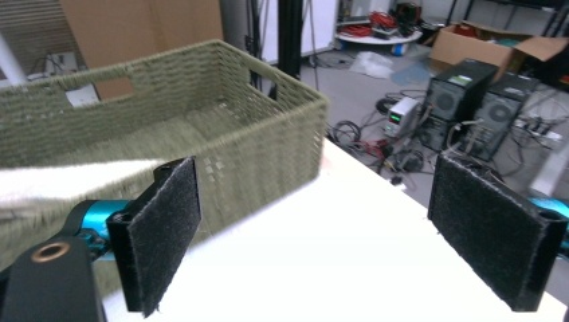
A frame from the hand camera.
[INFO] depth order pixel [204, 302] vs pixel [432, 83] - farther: pixel [432, 83]
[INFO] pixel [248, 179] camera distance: 31 cm
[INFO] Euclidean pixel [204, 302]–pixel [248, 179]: 12 cm
